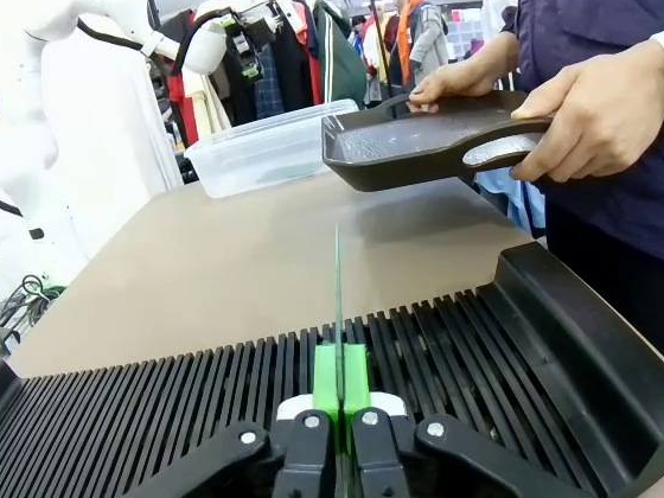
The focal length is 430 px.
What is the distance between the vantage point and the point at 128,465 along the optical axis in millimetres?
208

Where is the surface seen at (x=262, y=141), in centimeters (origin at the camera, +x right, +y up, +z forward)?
(-11.8, 18.3, 71.0)

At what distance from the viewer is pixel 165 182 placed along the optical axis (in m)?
2.061

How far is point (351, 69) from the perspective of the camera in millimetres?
1774

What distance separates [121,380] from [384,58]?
136.97 inches

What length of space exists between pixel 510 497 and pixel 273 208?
0.589 meters

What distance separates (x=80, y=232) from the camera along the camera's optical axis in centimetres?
89.4

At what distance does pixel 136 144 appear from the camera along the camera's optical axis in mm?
1830

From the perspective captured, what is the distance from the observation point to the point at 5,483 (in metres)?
0.195

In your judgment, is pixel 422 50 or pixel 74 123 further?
pixel 422 50

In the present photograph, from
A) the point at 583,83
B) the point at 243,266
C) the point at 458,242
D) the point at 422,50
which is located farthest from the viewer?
the point at 422,50

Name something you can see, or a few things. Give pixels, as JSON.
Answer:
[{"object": "PCB", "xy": [338, 301]}]

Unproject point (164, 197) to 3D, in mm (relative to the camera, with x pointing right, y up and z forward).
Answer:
(-385, 119, 930)

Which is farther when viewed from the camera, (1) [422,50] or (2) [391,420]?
(1) [422,50]

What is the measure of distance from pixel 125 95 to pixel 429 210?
1.795 m

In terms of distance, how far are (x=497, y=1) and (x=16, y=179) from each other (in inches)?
89.64

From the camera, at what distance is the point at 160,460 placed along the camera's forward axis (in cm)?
21.3

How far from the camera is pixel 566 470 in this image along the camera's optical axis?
0.491 ft
